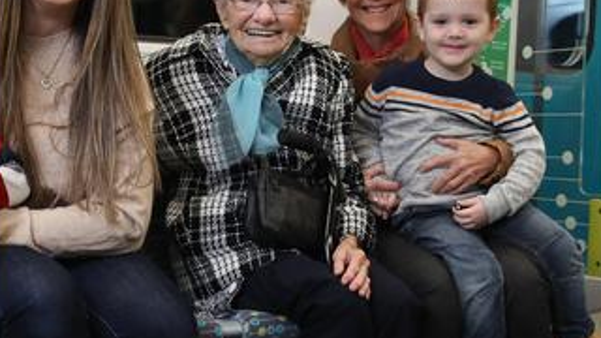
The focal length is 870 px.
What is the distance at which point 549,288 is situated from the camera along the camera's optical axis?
7.58 ft

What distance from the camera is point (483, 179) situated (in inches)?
91.9

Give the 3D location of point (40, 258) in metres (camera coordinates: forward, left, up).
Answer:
(1.72, 0.53, -0.18)

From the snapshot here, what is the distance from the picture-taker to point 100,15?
1.93 m

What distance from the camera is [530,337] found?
217cm

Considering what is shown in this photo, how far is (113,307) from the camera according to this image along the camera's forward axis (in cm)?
174

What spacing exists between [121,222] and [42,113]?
0.32 metres

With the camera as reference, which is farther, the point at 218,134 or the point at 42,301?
the point at 218,134

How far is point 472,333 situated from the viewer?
2.11 metres

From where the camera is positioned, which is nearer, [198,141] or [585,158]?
[198,141]

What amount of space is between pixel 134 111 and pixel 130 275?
369 mm

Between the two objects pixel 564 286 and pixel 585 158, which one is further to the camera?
pixel 585 158

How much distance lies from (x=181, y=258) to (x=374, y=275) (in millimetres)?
488

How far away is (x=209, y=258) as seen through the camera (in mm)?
2121

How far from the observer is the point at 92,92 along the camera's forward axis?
1.91m

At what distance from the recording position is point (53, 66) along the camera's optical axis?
6.51 ft

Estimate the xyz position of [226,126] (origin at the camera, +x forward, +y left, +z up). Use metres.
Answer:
(2.11, 0.18, 0.10)

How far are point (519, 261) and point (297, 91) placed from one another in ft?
2.27

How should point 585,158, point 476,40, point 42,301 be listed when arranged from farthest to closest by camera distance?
1. point 585,158
2. point 476,40
3. point 42,301

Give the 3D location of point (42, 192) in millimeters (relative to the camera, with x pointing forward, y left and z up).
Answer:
(1913, 583, -54)

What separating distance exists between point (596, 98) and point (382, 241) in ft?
6.78

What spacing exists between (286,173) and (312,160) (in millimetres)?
97

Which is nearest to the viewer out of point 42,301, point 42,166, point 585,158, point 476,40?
point 42,301
